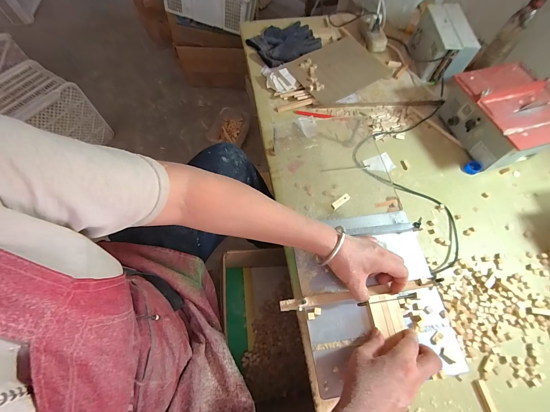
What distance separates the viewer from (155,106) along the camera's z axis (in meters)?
1.62

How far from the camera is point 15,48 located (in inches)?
58.00

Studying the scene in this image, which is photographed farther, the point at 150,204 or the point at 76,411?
the point at 150,204

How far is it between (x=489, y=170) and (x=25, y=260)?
2.821 ft

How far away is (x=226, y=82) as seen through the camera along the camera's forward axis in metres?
1.48

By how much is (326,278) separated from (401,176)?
364 millimetres

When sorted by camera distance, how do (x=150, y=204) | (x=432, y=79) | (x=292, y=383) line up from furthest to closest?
1. (x=432, y=79)
2. (x=292, y=383)
3. (x=150, y=204)

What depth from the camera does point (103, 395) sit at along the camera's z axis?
0.24 metres

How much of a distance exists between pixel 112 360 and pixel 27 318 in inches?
3.88

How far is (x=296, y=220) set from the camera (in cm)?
34.1

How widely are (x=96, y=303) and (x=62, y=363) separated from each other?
47 millimetres

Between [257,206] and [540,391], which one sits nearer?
[257,206]

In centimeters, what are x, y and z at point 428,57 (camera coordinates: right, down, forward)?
(43.5, -42.4, 70.5)

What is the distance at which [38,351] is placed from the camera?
0.18 metres

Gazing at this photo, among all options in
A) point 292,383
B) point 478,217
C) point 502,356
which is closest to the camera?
point 502,356

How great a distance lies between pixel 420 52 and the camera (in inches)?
29.38

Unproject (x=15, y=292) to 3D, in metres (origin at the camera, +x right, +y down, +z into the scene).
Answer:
(-0.180, 0.060, 0.173)

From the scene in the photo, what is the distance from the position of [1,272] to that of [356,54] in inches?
35.24

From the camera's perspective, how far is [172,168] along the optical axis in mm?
303

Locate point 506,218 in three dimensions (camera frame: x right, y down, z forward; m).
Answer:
(0.537, 0.028, 0.576)

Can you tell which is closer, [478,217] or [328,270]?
[328,270]

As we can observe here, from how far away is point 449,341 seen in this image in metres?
0.38

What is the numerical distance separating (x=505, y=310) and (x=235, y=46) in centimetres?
145.0
